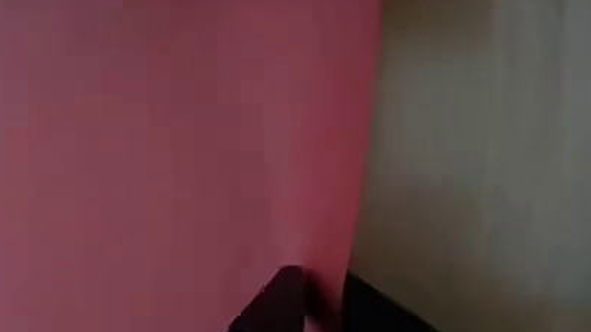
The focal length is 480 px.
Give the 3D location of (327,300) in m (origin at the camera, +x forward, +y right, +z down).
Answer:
(0.094, 0.006, 0.027)

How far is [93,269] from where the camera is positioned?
0.421 ft

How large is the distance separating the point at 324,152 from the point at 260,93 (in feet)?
0.076

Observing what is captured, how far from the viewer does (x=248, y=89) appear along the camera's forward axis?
128mm

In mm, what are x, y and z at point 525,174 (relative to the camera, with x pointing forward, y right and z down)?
(110, 51, 2)

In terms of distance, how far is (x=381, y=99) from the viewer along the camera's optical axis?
0.120m

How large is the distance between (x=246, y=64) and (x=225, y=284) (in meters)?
0.058

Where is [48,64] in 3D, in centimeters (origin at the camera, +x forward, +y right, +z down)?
(14.0, -7.3, -3.0)

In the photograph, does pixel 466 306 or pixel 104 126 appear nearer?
pixel 466 306

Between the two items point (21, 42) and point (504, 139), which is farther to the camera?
point (21, 42)

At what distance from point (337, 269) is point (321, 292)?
1.7 cm

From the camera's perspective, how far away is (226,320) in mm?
119

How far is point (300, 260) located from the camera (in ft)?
0.387

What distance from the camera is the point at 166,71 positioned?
0.435 ft

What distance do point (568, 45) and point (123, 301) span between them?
0.126 meters

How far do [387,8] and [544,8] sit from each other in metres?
0.035

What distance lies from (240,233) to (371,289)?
43mm

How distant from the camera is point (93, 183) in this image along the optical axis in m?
0.132

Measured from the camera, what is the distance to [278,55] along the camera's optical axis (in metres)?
0.127

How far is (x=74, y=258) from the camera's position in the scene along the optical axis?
0.130 m
